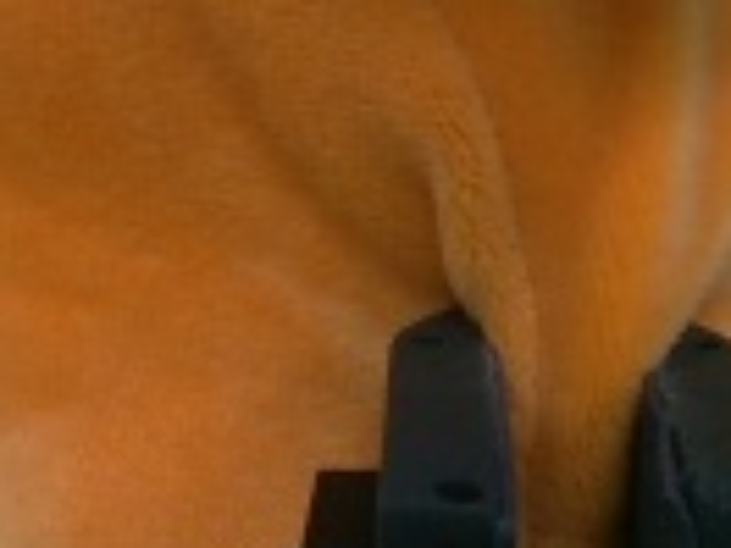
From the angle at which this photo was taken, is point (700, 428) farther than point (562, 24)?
No

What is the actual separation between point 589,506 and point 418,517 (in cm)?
2.6

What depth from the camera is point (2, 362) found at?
0.13 m

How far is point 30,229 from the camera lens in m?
0.13

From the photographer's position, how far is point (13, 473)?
12.1 centimetres

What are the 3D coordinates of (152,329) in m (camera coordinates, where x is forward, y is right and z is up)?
(0.120, -0.021, -0.006)

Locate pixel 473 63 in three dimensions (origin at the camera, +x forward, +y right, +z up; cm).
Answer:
(11.9, 1.1, 2.0)

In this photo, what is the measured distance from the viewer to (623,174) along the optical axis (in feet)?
0.34

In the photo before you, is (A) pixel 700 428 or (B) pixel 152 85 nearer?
(A) pixel 700 428

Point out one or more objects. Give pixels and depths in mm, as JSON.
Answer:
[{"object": "orange plush cloth", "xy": [390, 107], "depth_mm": 119}]

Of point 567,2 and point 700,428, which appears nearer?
point 700,428

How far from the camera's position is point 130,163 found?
0.413 feet

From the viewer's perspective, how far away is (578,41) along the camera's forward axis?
0.398ft

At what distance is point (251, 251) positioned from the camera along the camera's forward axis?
111mm

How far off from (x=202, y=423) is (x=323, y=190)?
24mm

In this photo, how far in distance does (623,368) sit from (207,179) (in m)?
0.05

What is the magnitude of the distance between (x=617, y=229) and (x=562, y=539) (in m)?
0.03

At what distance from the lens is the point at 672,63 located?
0.12m
